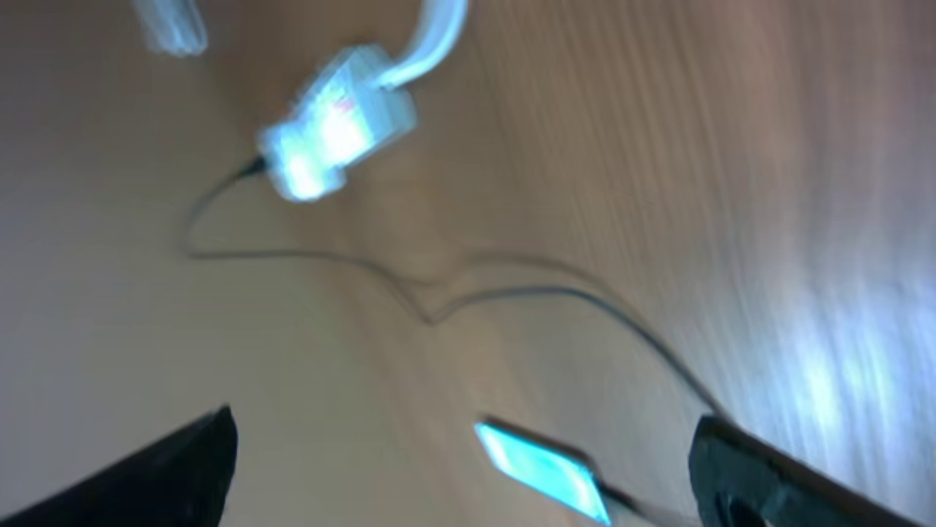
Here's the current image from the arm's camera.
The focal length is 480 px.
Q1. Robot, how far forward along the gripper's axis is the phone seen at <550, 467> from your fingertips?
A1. Around 24.5 centimetres to go.

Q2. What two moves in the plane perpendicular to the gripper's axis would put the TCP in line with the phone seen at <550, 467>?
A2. It's 7.8 centimetres to the right and 28.0 centimetres down in the gripper's frame.

